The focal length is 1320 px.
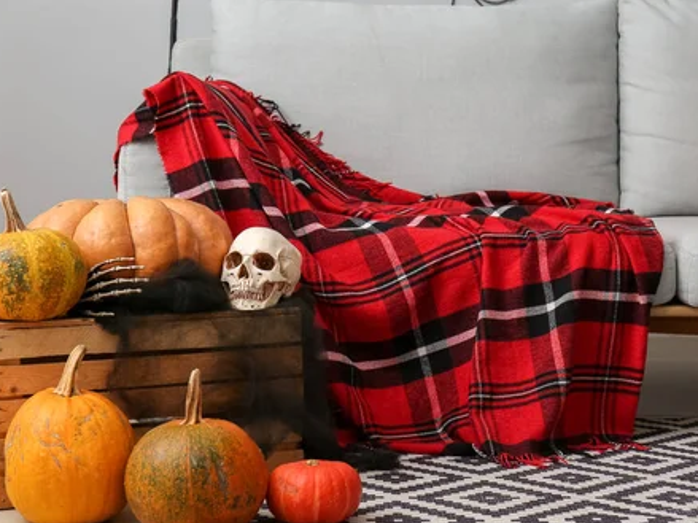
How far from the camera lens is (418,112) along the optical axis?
308cm

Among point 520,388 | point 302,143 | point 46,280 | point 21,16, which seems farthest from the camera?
point 21,16

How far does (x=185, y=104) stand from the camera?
2.64 meters

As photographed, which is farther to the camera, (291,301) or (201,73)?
(201,73)

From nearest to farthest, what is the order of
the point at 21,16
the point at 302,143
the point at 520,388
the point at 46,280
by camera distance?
the point at 46,280 → the point at 520,388 → the point at 302,143 → the point at 21,16

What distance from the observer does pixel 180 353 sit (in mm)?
2178

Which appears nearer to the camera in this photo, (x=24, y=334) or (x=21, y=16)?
(x=24, y=334)

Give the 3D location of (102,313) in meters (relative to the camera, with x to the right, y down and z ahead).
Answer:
(-0.39, 0.08, 2.10)

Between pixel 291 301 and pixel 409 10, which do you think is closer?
pixel 291 301

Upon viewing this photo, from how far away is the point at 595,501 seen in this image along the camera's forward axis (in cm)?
208

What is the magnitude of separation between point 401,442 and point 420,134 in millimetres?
856

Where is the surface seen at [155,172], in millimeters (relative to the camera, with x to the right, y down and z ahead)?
(-393, -181, 2681)

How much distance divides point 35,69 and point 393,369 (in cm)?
191

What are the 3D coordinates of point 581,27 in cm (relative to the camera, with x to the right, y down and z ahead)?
(57, -57, 320)

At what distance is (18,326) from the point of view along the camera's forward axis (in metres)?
2.04

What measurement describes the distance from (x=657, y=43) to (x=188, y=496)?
6.16ft

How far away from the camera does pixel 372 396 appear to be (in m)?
2.52

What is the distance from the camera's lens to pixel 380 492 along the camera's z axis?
7.07 feet

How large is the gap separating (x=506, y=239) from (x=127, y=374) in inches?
30.8

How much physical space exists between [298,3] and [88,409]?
4.93 feet

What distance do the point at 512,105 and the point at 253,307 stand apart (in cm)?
115

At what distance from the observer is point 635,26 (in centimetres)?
324

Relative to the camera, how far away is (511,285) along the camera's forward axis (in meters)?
2.48
